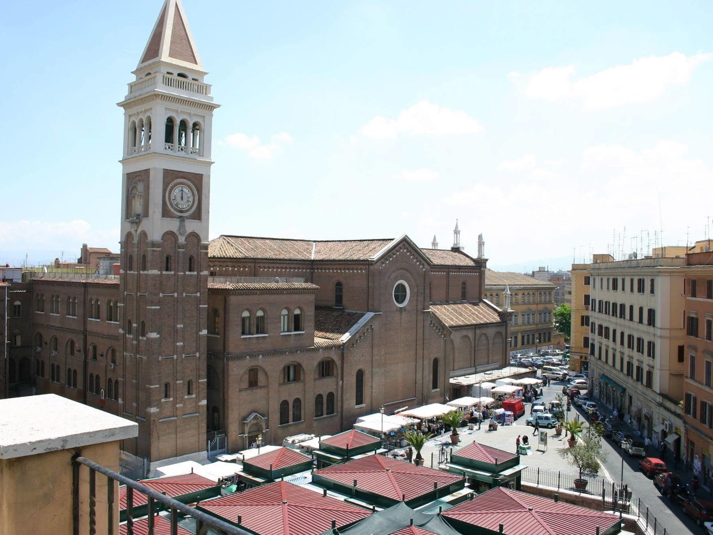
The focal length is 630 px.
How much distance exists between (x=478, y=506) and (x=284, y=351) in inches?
753

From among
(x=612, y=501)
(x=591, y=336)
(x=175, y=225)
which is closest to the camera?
(x=612, y=501)

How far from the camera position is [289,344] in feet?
135

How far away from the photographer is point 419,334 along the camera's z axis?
167ft

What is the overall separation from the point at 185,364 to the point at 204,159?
12198 mm

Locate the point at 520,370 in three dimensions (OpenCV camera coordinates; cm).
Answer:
(1617, 1020, 6223)

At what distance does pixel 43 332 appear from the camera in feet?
168

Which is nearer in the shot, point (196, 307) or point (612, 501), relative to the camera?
point (612, 501)

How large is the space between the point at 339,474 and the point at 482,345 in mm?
35815

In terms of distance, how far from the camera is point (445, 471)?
104ft

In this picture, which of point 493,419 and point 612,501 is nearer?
point 612,501

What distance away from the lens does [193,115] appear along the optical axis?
38.0 metres

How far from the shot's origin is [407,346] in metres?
50.1

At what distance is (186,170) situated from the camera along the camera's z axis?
1473 inches

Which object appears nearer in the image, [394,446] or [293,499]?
[293,499]

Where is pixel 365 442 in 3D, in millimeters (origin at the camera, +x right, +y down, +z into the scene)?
(524, 9637, 34995)

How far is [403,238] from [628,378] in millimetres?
22175

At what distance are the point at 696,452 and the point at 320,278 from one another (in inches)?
1122

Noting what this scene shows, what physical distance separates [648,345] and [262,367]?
1154 inches

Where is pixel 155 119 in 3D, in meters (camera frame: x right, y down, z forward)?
(-11.47, -8.42, 36.36)

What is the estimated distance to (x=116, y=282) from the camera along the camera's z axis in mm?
41928

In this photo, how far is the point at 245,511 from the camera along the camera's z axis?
2380 centimetres

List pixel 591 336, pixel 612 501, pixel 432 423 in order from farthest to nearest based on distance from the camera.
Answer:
1. pixel 591 336
2. pixel 432 423
3. pixel 612 501
